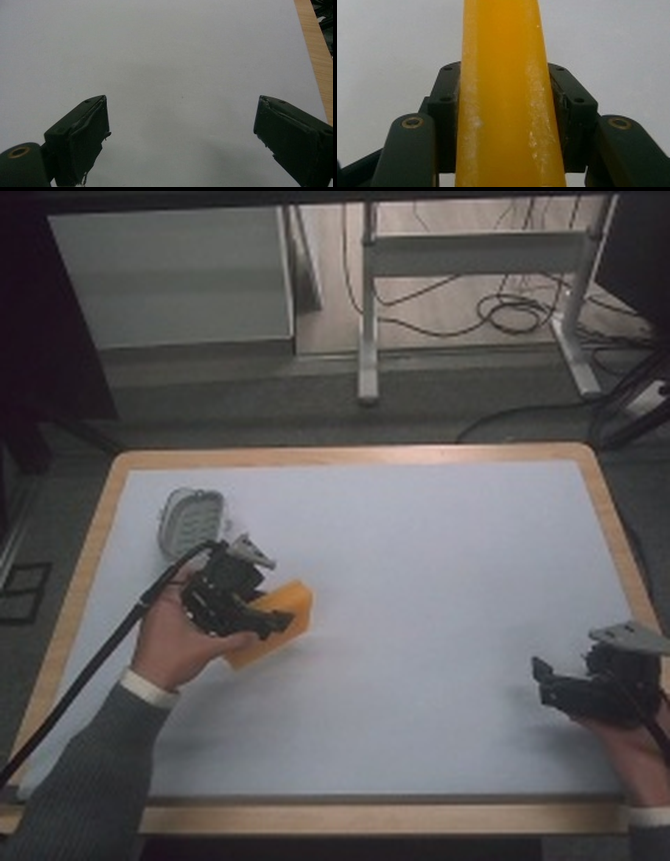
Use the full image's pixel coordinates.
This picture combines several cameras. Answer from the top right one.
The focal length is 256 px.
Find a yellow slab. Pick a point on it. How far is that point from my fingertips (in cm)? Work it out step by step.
Where the fingertips would meet: at (508, 103), depth ≈ 11.2 cm
Yellow slab: at (507, 125), depth ≈ 8.0 cm
Ahead = object depth − fingertip depth = 8.0 − 11.2 = -3.2 cm
Right of the fingertips ≈ -0.4 cm
Down from the fingertips ≈ 0.5 cm
Distance = √(ahead² + right² + down²) = √((-3.2)² + (-0.4)² + 0.5²) = 3.3 cm
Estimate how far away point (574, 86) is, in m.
0.091
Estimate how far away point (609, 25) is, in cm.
21.2
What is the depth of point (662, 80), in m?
0.203
